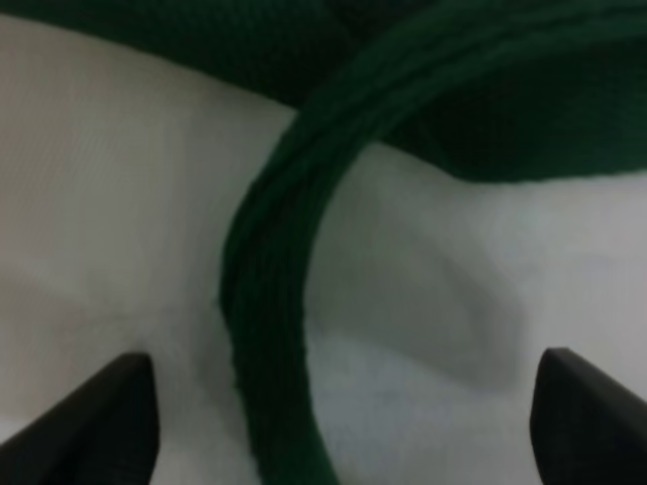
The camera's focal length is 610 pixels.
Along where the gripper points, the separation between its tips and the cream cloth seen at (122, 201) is 1.8 cm.
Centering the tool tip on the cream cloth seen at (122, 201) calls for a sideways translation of 4.6 cm to the left.
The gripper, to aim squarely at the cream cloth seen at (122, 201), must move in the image up.
